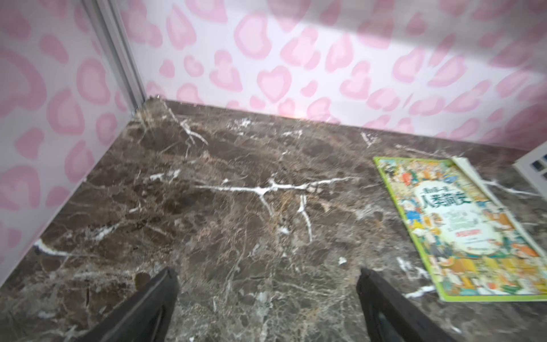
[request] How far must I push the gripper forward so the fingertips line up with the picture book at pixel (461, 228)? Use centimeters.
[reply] 16.4 cm
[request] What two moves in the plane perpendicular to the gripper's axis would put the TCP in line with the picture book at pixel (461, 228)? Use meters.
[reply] 0.301 m to the right, then 0.120 m down
